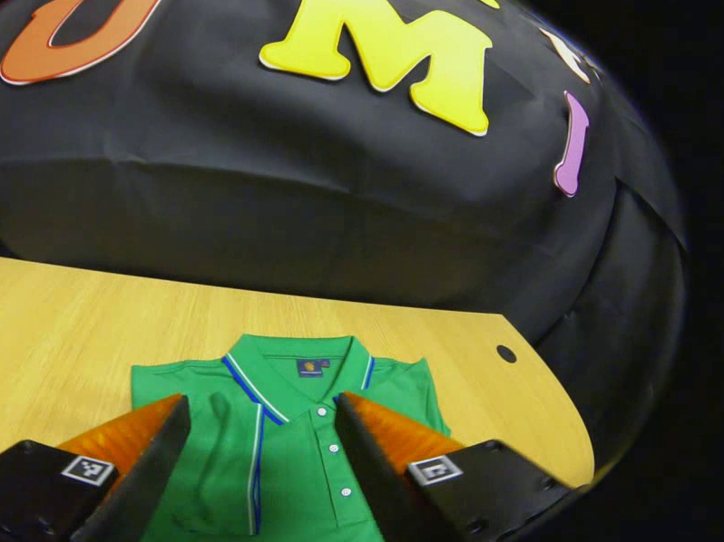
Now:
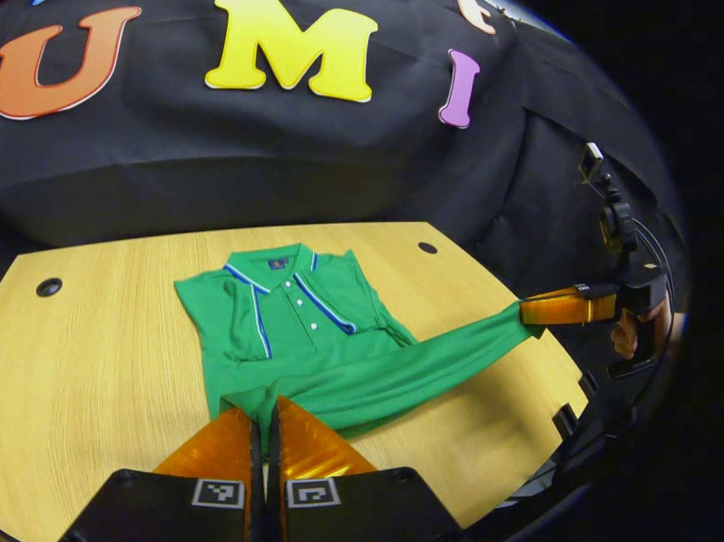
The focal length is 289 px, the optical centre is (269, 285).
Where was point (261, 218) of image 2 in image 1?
[301, 282]
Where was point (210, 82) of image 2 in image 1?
[266, 58]
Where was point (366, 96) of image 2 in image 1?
[482, 128]
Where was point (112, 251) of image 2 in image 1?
[73, 284]
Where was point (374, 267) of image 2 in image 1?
[450, 389]
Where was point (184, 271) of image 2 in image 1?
[159, 347]
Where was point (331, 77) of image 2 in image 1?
[441, 90]
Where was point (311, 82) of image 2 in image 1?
[414, 89]
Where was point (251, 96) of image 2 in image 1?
[325, 90]
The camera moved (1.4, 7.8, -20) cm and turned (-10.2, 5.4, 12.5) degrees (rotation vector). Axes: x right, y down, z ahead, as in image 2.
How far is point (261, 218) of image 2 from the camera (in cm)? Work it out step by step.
Match in image 1: (301, 282)
Lens distortion: too large to triangulate
Depth ≈ 60.5 cm
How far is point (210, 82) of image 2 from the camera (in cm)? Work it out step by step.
Match in image 1: (266, 58)
Lens distortion: too large to triangulate
Depth ≈ 37.7 cm
